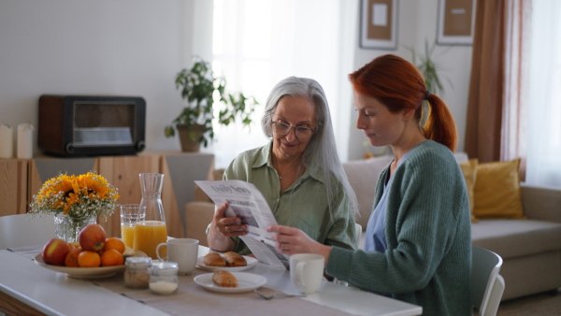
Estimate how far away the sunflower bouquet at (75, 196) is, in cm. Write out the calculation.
Edges: (31, 202), (119, 197)
Real size: about 25.9 cm
Size in pixels = sqrt((119 - 31)^2 + (202 - 197)^2) = 88 px
Focal length: about 700 px
Depth = focal length * real size / size in pixels = 700 * 25.9 / 88 = 206.0 cm
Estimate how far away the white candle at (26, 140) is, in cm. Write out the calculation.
Edges: (25, 123), (24, 158)
Real size: about 18.5 cm
Size in pixels = sqrt((25 - 24)^2 + (158 - 123)^2) = 35 px
Depth = focal length * real size / size in pixels = 700 * 18.5 / 35 = 370.0 cm
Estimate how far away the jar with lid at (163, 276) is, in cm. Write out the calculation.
Edges: (163, 261), (163, 294)
Real size: about 7.5 cm
Size in pixels = 294 - 261 = 33 px
Depth = focal length * real size / size in pixels = 700 * 7.5 / 33 = 159.1 cm
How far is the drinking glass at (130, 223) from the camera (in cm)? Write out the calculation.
Edges: (131, 203), (131, 248)
Real size: about 12.4 cm
Size in pixels = 248 - 203 = 45 px
Depth = focal length * real size / size in pixels = 700 * 12.4 / 45 = 192.9 cm
